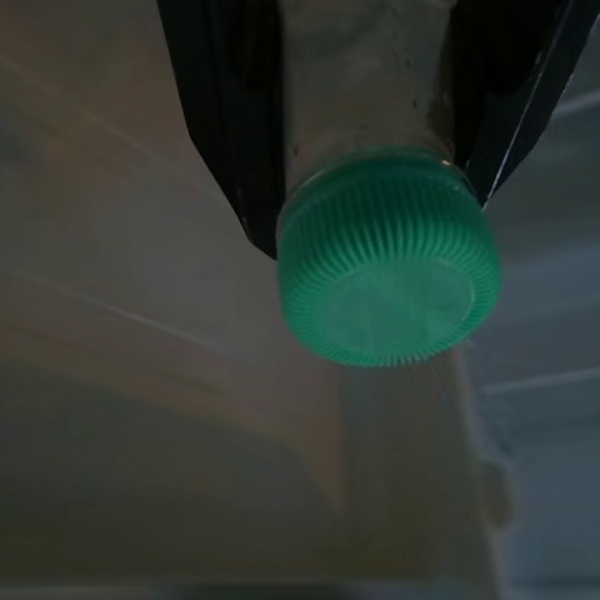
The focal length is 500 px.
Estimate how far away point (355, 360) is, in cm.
7.6
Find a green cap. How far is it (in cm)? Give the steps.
Location: (390, 269)
Opposite edges: (280, 289), (489, 229)
Span in the image = sqrt((489 - 280)**2 + (289 - 229)**2) = 217 px
True span ~ 3.0 cm
Distance from the camera = focal length * true span / span in the image = 500 * 3.0 / 217 = 6.9 cm
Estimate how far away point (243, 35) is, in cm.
6.3
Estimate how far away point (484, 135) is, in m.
0.070
